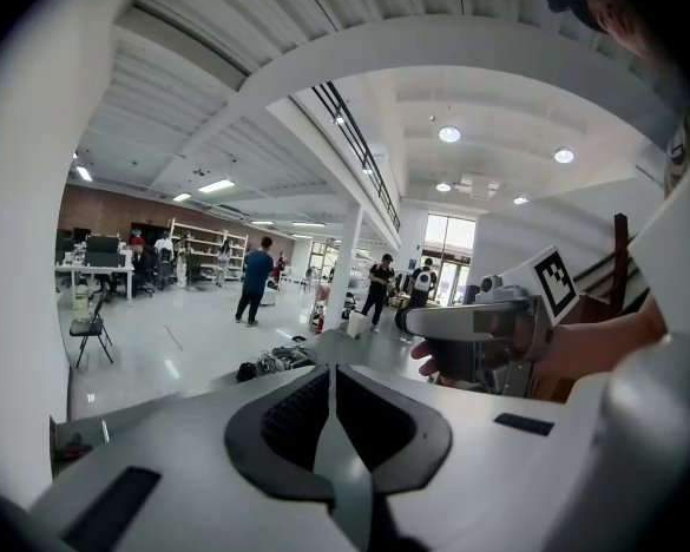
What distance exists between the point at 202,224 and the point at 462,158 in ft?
30.191

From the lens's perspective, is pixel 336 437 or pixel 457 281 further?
pixel 457 281

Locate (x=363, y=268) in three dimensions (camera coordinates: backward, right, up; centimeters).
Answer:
(-453.6, 48.3, 19.5)

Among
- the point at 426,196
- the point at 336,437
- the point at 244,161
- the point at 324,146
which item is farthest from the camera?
the point at 426,196

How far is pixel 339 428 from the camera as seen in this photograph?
114.2cm

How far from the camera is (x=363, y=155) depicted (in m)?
3.287

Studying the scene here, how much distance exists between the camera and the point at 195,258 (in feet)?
15.174

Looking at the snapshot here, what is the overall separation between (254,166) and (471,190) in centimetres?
721.6

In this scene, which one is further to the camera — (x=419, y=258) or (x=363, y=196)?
(x=419, y=258)

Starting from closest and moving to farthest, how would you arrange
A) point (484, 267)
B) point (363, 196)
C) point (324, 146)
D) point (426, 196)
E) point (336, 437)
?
point (336, 437)
point (484, 267)
point (324, 146)
point (363, 196)
point (426, 196)

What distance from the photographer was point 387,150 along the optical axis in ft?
15.473

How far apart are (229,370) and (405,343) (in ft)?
9.866

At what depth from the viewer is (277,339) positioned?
2964mm

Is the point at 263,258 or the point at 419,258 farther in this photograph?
the point at 419,258

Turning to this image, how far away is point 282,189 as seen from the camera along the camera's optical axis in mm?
3506

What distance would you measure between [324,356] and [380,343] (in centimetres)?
124.5

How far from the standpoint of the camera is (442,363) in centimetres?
18.1

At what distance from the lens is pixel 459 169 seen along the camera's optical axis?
5.538 metres

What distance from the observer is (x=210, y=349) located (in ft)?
6.717

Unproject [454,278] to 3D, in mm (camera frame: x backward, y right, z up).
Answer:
(-6759, 4505, -114)

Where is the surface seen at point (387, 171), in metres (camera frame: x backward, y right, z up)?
(-5.311, 1.414, 3.407)

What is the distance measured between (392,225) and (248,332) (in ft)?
16.542

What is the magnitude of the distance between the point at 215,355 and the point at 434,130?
290.55 inches
